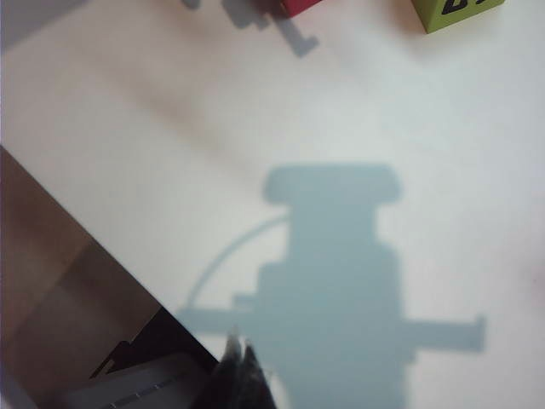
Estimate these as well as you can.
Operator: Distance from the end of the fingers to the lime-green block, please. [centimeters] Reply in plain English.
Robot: Straight-line range from the fingertips to the lime-green block: 23.8cm.
